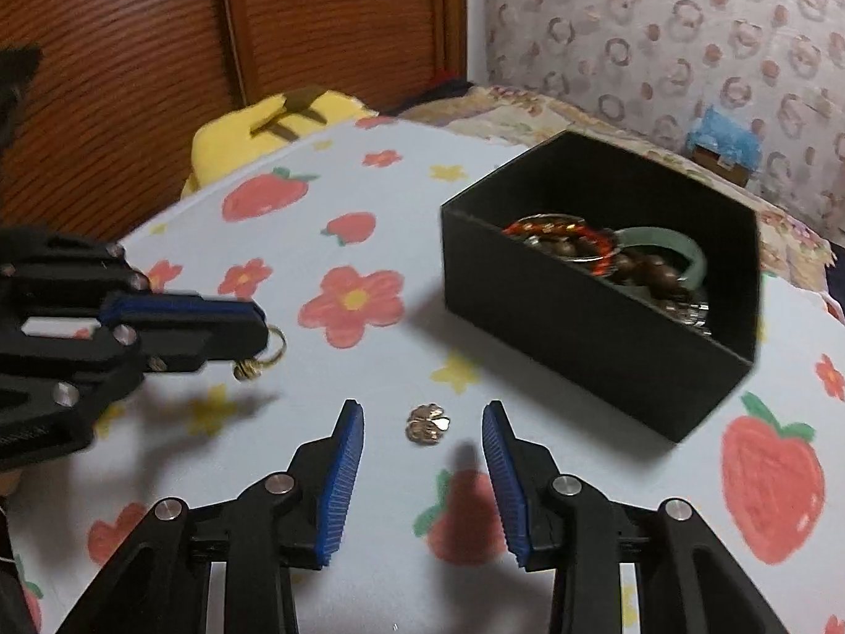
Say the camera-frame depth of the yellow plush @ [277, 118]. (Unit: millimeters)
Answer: 579mm
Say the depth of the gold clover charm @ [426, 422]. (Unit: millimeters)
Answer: 142mm
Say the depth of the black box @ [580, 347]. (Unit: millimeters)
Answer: 135mm
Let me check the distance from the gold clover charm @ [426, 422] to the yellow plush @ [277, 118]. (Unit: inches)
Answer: 25.5in
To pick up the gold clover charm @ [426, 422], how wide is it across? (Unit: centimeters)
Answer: 1.5cm
